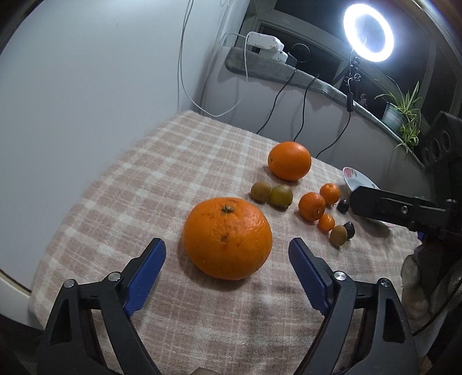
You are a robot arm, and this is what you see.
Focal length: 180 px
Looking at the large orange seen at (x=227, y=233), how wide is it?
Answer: About 0.068 m.
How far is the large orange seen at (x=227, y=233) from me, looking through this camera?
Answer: About 0.116 m.
